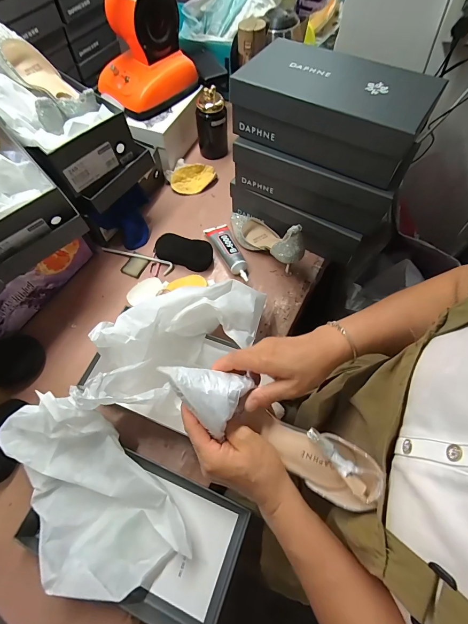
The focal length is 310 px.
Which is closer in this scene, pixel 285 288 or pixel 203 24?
pixel 285 288

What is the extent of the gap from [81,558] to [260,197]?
2.194 feet

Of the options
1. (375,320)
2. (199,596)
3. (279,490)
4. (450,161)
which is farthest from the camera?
(450,161)

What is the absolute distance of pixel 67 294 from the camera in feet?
2.153

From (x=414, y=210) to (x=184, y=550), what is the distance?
1018 millimetres

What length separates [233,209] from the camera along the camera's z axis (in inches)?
28.43

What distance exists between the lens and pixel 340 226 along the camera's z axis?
59.4 cm

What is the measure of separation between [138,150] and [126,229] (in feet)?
0.525

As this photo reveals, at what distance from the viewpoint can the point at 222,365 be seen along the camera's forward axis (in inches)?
13.77

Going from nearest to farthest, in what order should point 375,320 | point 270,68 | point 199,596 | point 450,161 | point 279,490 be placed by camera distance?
point 279,490
point 375,320
point 199,596
point 270,68
point 450,161

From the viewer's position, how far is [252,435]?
1.072 feet

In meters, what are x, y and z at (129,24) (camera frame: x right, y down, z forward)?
(-0.225, -0.616, 0.656)

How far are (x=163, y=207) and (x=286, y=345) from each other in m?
0.541

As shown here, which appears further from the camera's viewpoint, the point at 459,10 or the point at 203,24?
the point at 203,24

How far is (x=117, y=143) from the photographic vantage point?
569 millimetres

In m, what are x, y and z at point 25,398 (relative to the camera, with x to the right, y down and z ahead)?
(-0.385, 0.159, 0.564)

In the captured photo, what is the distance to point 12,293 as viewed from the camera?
1.819 feet

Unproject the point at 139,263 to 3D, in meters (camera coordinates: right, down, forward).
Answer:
(-0.208, -0.108, 0.679)

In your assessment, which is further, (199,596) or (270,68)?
(270,68)

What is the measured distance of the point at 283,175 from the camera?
57.1 cm

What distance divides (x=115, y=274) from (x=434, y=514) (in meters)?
0.648

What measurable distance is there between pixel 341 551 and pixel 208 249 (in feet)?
1.810

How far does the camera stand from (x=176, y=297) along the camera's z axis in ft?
1.529
